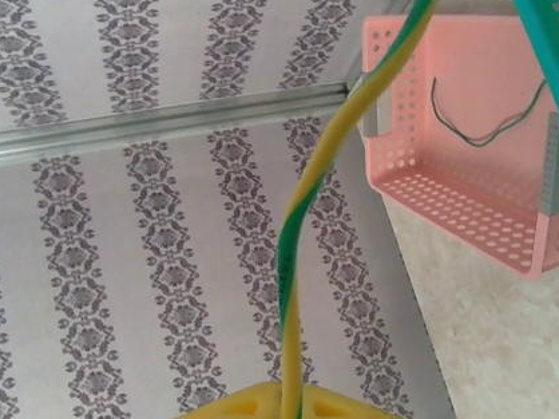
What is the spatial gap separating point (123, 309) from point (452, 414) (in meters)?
0.53

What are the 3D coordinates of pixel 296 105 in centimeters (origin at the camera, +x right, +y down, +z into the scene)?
(2.9, -17.8, 90.1)

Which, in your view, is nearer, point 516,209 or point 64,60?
point 516,209

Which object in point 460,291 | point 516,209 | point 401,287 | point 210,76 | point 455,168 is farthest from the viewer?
point 401,287

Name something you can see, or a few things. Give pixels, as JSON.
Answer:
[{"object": "dark wire", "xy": [482, 141]}, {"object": "yellow-and-green striped cable", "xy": [356, 114]}]

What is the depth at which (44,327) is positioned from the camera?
73.0 centimetres

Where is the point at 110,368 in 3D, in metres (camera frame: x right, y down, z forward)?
(-0.236, 0.222, 0.733)

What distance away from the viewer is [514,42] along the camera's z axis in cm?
50.1

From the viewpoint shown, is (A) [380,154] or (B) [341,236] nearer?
(A) [380,154]

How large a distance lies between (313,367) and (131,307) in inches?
11.20

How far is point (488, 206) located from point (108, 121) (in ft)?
1.85

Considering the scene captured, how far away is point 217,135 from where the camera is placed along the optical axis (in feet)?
2.87

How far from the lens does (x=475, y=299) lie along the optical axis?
651 millimetres

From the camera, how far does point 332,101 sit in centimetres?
91.8

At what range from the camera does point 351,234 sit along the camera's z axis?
0.87m

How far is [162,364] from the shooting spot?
750 mm

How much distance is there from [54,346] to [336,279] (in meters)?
0.43

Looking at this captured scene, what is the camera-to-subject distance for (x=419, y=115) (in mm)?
662
